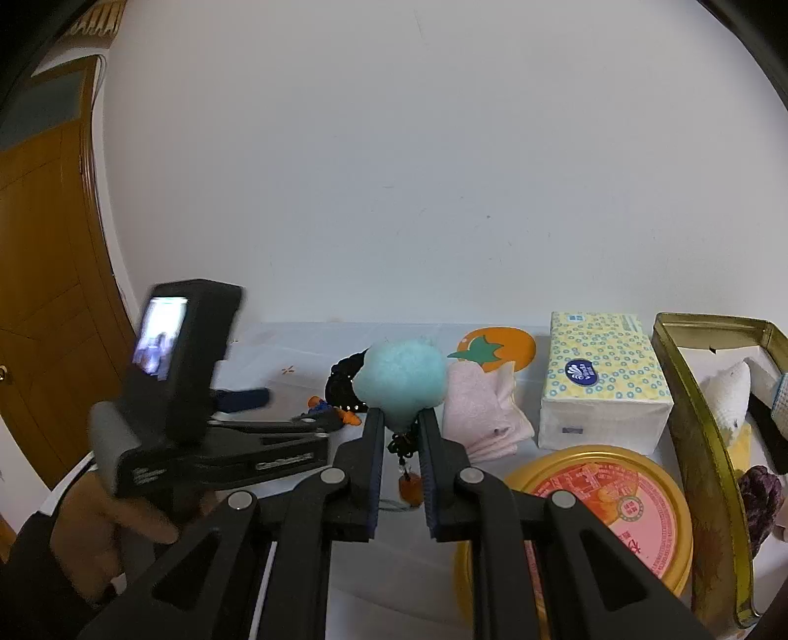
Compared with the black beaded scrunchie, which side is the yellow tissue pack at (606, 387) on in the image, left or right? right
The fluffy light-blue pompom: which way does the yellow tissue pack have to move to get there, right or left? left
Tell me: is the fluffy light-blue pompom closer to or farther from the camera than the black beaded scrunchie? closer
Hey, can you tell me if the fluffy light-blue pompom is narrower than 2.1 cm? No
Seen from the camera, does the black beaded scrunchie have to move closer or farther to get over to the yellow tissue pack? closer
